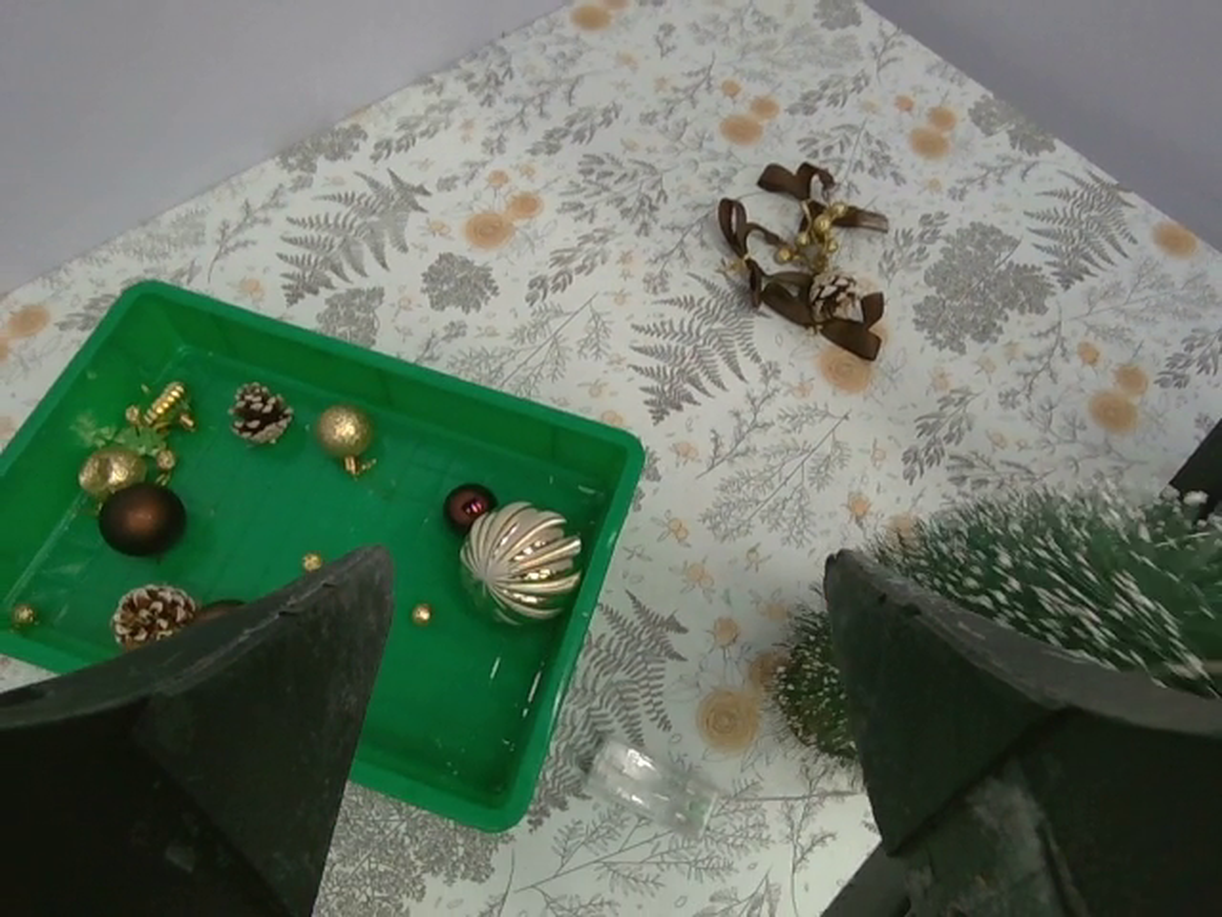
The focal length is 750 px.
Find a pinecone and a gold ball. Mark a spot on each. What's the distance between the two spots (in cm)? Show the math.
Pinecone: pixel (260, 411), depth: about 50.1 cm
Gold ball: pixel (111, 469), depth: about 47.4 cm
Gap in the image plane: about 9.3 cm
Depth gap = 50.1 - 47.4 = 2.7 cm
Total distance = sqrt(gap in the image plane^2 + depth gap^2) = sqrt(9.3^2 + 2.7^2) = 9.7 cm
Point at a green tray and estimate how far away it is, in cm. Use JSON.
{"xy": [468, 692], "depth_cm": 46.8}
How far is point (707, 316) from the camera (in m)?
0.604
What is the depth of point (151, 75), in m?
0.524
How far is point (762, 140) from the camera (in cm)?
69.2
